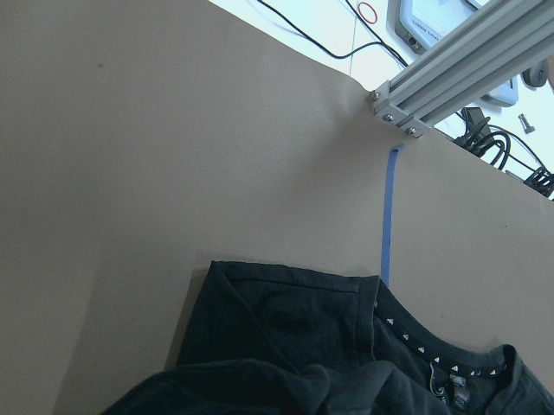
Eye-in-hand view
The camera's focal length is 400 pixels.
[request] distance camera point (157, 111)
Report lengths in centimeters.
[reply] approx. 30.4 cm
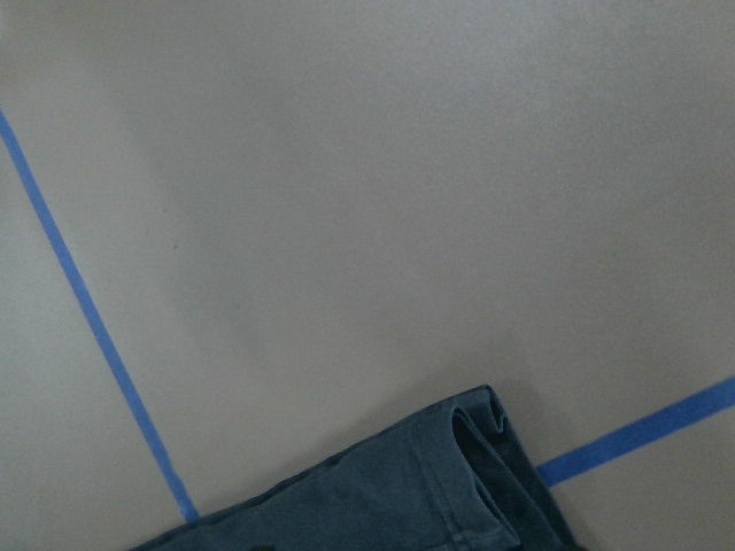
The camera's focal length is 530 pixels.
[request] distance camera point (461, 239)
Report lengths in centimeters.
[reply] approx. 23.5 cm
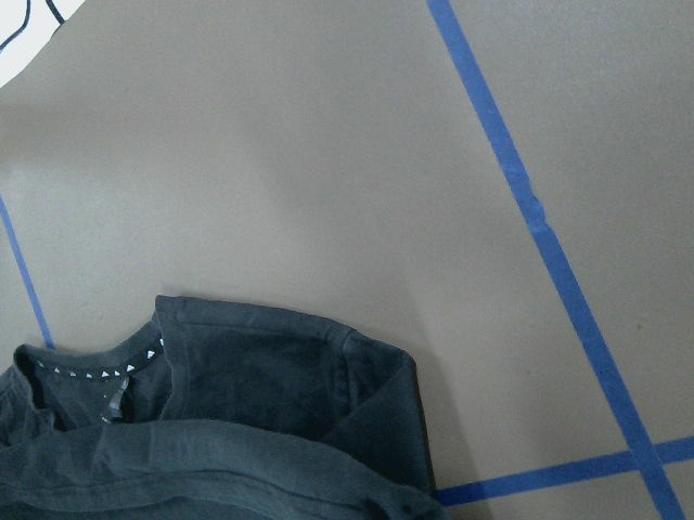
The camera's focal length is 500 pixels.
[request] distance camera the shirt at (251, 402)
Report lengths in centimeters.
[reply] approx. 32.7 cm
